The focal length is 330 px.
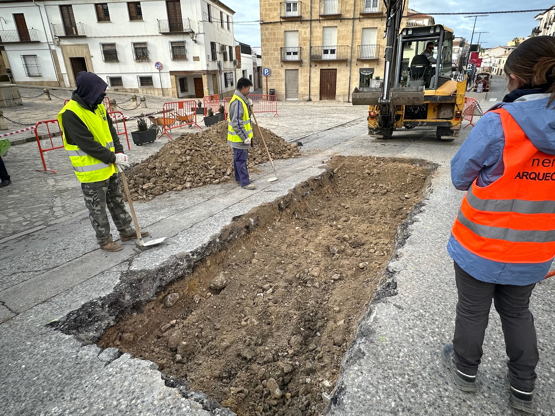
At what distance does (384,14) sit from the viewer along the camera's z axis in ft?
78.8

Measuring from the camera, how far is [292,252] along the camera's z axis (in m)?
3.89

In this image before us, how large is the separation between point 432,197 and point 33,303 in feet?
15.7

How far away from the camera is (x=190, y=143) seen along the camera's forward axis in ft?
21.5

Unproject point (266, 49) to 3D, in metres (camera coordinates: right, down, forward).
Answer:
(-0.89, -12.75, 26.19)

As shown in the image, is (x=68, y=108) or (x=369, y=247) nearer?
(x=68, y=108)

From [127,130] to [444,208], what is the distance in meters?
10.5

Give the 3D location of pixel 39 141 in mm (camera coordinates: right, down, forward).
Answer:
(-5373, -1502, 7480)

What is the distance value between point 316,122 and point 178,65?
1784 cm

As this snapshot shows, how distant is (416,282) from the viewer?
277 cm

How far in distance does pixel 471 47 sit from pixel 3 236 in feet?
37.3

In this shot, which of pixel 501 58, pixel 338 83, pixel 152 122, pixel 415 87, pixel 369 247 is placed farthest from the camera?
pixel 501 58

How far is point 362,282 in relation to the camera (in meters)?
3.16

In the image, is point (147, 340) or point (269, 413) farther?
point (147, 340)

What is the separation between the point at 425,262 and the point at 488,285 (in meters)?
1.44

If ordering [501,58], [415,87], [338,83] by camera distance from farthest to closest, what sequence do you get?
[501,58] → [338,83] → [415,87]

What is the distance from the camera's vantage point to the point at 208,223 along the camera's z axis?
4.08 meters

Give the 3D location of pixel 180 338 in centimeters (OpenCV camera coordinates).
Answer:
(-76, 103, 262)

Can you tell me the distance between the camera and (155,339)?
2671 millimetres

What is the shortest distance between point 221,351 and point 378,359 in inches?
45.4

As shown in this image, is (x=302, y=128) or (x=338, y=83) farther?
(x=338, y=83)

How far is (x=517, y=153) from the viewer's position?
4.67 feet

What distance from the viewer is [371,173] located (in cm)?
617
